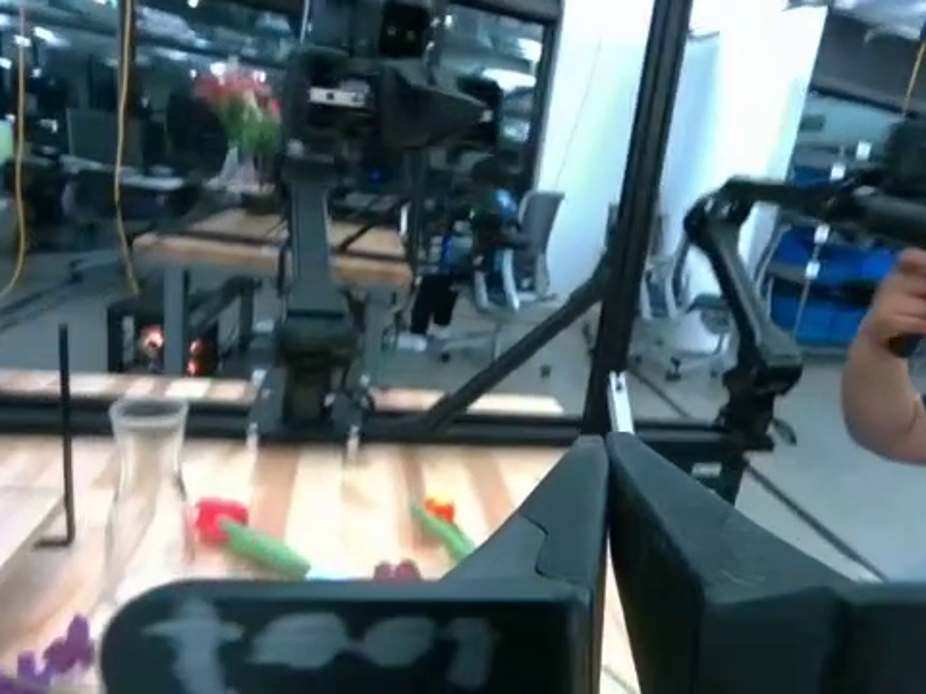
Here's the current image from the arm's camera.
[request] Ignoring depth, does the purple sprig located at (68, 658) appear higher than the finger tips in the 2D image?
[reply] no
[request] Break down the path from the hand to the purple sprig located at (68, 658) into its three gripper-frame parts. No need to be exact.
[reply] 12 inches left, 10 inches down and 7 inches forward
